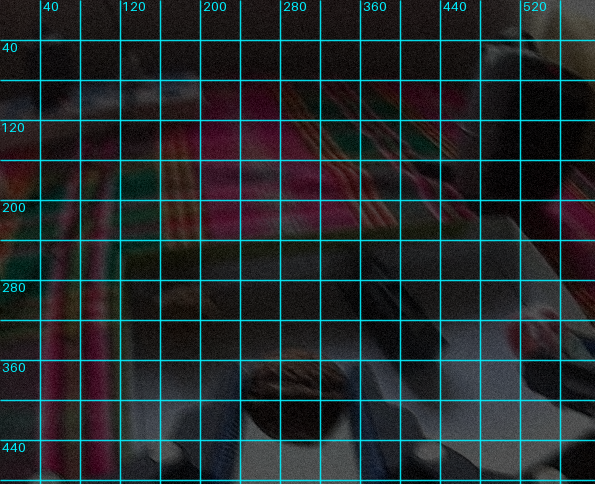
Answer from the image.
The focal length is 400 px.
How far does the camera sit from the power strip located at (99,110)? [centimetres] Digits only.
32.7
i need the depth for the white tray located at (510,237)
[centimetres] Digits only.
24.5
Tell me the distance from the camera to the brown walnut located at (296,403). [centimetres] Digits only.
10.5
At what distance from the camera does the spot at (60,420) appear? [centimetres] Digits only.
15.0
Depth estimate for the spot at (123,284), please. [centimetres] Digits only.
17.7
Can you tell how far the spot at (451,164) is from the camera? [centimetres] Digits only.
34.0
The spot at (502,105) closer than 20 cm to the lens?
no
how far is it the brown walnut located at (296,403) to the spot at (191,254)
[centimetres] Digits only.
11.3
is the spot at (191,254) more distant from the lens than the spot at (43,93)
no
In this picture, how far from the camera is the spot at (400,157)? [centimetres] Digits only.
35.9
